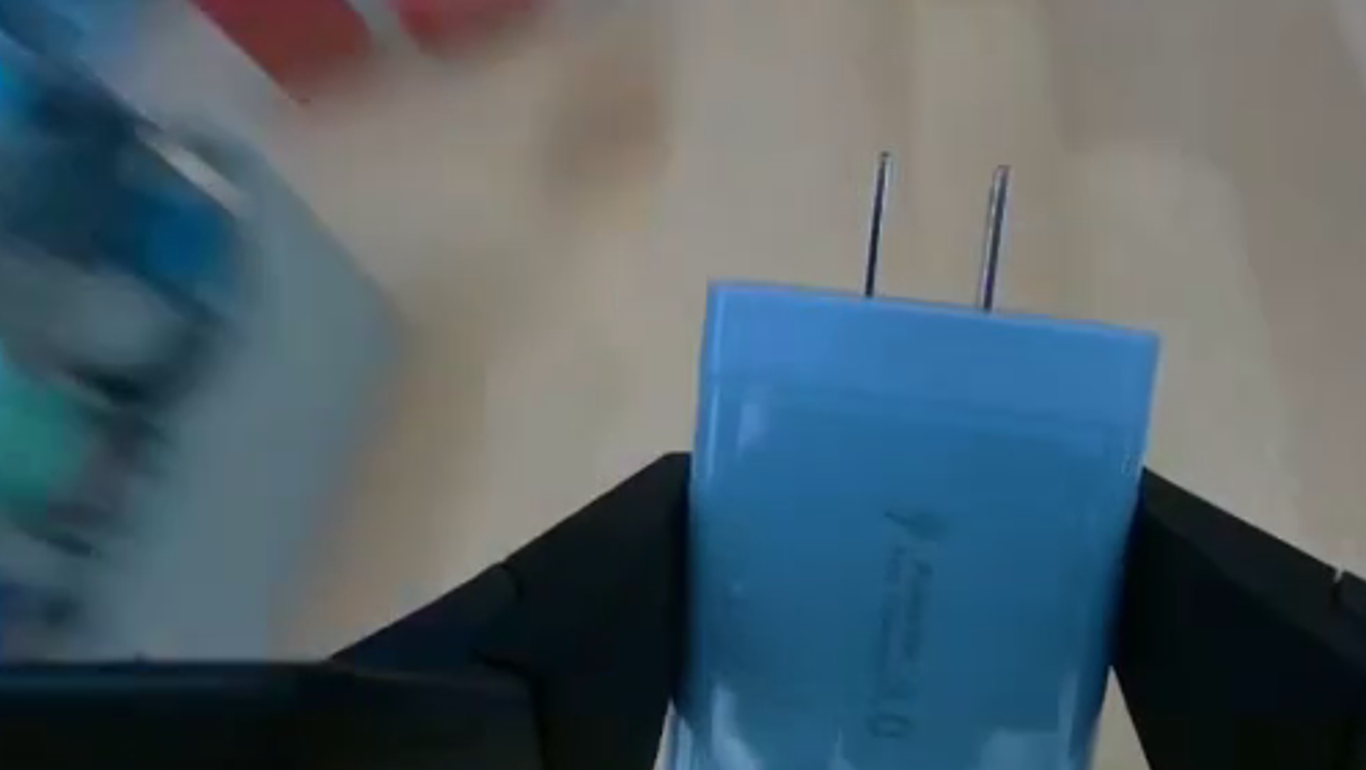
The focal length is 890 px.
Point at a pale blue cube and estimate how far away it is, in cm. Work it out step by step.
Location: (919, 562)
Endpoints: (690, 543), (1116, 590)
Size in the image = √((1116 − 690)² + (590 − 543)²) = 429 px
Actual size ≈ 4.4 cm
Depth = focal length × actual size / size in the image = 890 × 4.4 / 429 = 9.1 cm
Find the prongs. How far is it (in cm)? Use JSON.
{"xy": [993, 240], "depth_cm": 27.3}
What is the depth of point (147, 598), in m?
0.22
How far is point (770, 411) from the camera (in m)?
0.09
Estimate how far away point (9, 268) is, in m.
0.24
